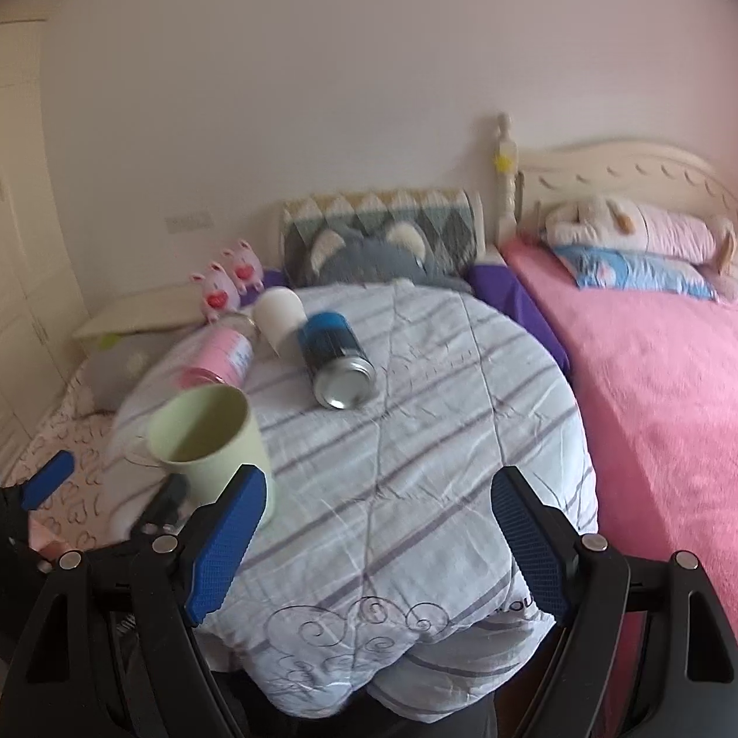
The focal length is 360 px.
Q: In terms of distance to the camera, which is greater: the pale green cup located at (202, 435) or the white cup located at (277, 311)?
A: the white cup
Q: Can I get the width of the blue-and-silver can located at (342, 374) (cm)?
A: 5.9 centimetres
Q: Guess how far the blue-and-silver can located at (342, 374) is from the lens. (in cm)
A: 34.8 centimetres
